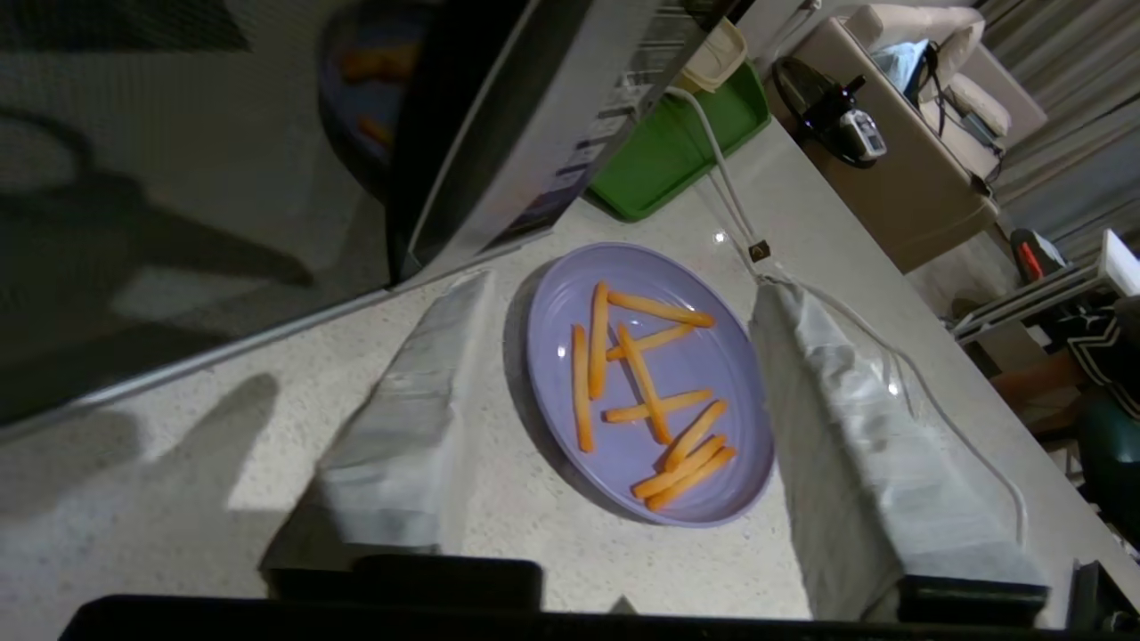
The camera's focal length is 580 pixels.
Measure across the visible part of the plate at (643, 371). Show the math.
Actual size: about 19.6 cm
Edge pixels: (601, 244), (695, 526)
Size in the image = sqrt((695 - 601)^2 + (526 - 244)^2) = 297 px
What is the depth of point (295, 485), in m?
0.250
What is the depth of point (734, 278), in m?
0.514
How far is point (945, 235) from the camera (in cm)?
172.8
